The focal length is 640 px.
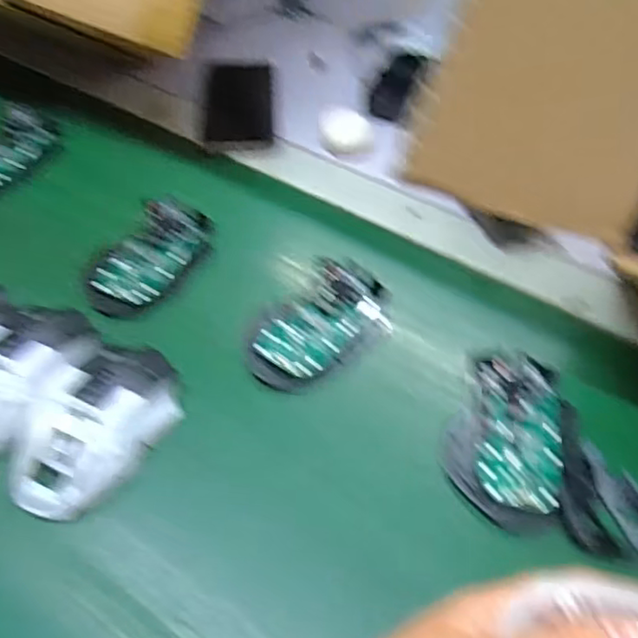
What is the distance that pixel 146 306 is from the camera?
45.1 centimetres

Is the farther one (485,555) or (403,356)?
(403,356)

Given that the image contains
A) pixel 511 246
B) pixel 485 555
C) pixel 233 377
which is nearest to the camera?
pixel 485 555

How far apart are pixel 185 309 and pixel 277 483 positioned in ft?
0.491

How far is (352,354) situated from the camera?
433mm

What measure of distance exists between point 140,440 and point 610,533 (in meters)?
0.268

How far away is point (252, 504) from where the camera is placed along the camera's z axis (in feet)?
1.193

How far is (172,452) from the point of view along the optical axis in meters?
0.378

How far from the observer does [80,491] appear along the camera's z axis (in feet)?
1.152

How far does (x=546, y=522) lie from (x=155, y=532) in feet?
0.706

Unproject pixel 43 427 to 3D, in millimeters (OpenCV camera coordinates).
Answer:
(-155, 61, 357)

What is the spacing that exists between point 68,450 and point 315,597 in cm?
15.7

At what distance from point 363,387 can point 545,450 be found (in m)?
0.118

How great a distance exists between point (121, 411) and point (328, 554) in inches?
5.56

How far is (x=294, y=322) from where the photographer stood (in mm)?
435

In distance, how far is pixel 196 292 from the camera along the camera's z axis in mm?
470

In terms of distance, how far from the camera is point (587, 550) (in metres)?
0.341

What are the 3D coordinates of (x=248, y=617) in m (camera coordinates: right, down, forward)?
(-0.036, 0.152, 0.323)

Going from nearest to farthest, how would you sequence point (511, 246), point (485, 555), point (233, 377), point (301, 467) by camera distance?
point (485, 555) < point (301, 467) < point (233, 377) < point (511, 246)

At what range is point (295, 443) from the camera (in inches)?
15.38

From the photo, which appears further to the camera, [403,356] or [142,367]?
[403,356]

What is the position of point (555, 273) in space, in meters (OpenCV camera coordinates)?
(0.181, -0.035, 0.488)
